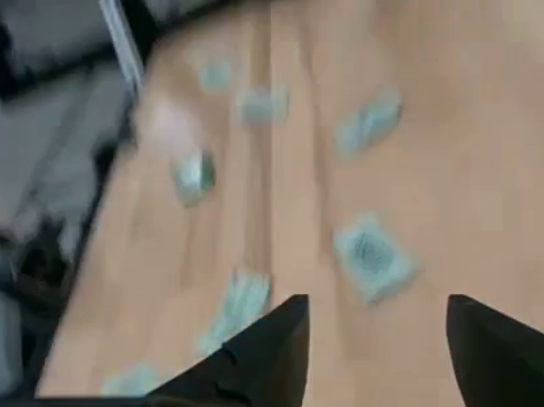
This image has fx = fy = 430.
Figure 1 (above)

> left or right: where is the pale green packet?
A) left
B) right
B) right
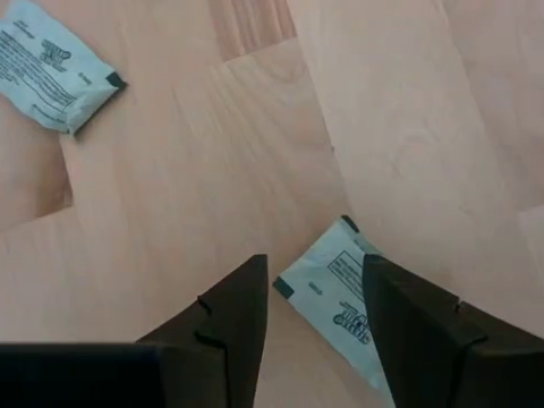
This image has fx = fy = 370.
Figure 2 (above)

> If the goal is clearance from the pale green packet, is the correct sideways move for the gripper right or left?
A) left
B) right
B) right
